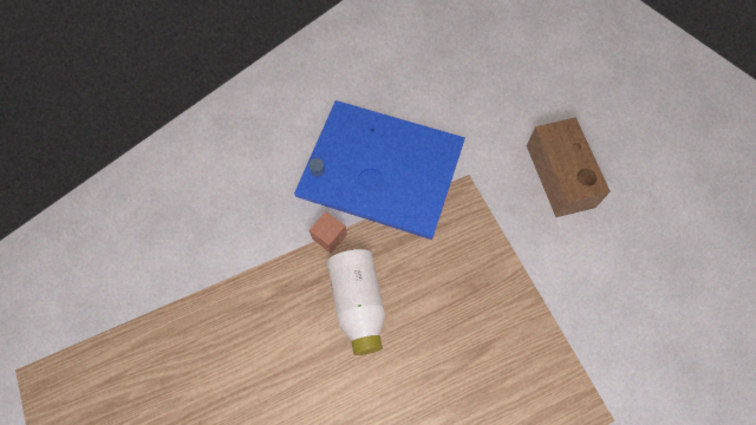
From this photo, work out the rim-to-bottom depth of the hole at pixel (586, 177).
0.02 m.
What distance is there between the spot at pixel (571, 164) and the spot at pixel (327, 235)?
0.28 m.
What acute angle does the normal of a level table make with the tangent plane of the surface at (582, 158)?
90 deg.
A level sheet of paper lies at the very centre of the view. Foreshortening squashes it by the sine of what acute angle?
67 deg.
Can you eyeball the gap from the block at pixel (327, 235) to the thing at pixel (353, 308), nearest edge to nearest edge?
0.02 m.
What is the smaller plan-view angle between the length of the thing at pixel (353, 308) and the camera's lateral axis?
78 deg.
